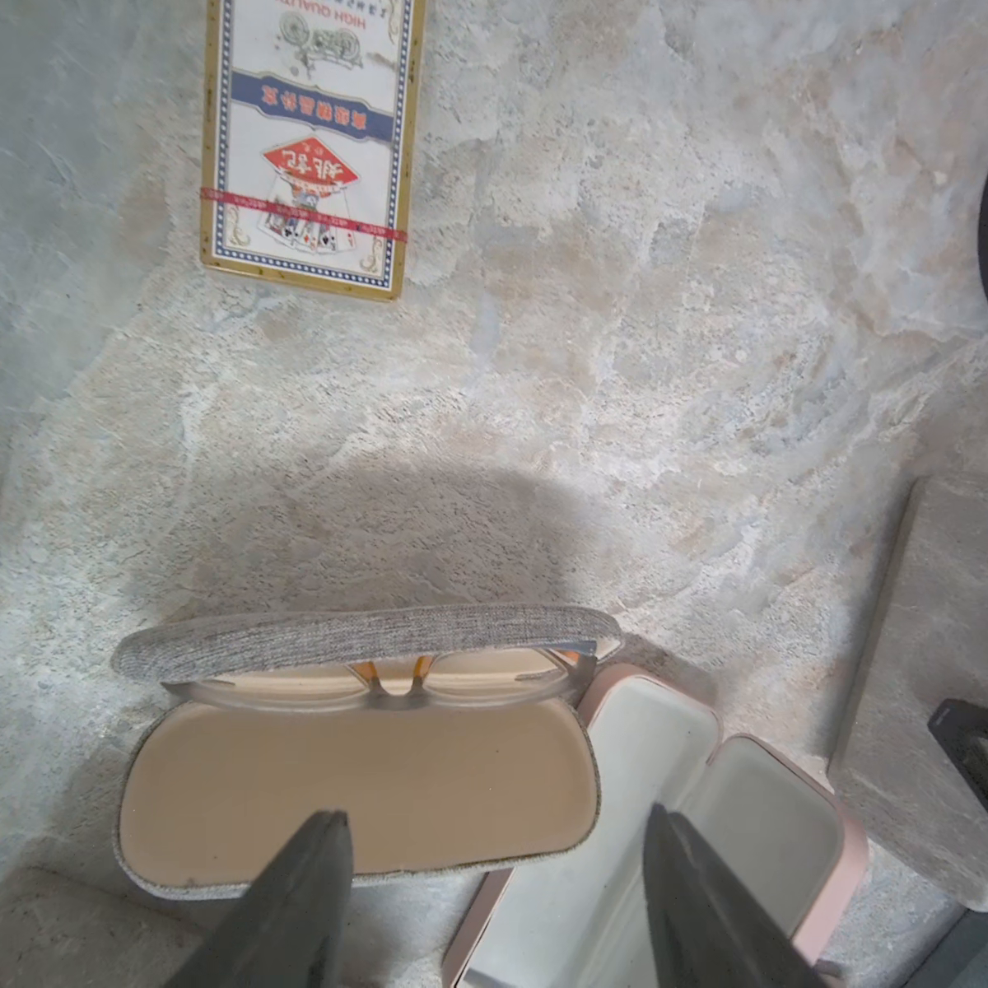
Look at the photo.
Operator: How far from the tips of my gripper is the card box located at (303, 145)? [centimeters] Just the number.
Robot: 17.7
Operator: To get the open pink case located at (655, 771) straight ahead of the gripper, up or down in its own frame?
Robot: down
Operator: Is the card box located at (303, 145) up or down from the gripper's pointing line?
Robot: up
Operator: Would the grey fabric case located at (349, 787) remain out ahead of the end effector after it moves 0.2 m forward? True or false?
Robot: false
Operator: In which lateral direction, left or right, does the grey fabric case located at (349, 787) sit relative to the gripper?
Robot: left
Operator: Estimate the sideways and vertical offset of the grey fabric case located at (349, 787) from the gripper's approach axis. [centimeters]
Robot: 5.1 left, 7.4 down
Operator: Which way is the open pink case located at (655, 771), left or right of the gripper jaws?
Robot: right
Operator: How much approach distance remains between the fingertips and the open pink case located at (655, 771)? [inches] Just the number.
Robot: 4.5
